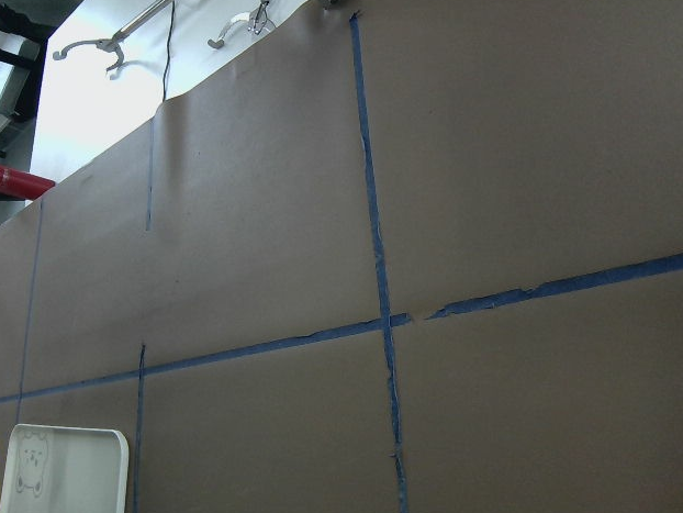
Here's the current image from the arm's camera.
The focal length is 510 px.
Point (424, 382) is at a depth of 41.9 centimeters.
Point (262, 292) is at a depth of 56.4 centimeters.
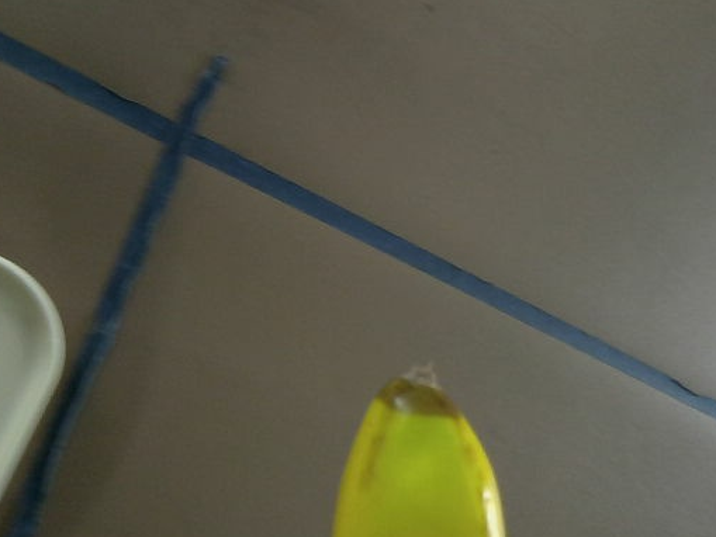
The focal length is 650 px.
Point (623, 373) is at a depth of 32.7 centimeters.
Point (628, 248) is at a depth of 32.9 centimeters.
